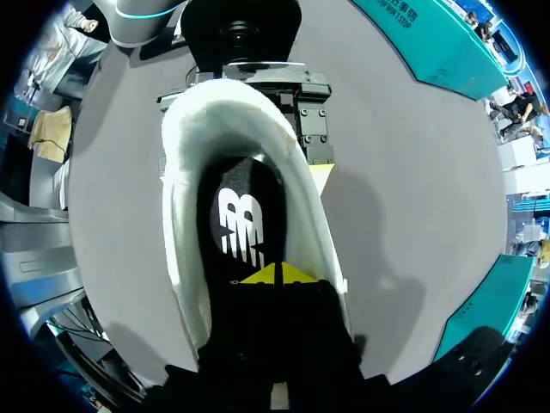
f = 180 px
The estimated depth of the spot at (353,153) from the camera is 16.6 cm.
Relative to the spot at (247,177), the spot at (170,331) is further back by 2.9 cm.
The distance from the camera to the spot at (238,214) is 11.8 cm.
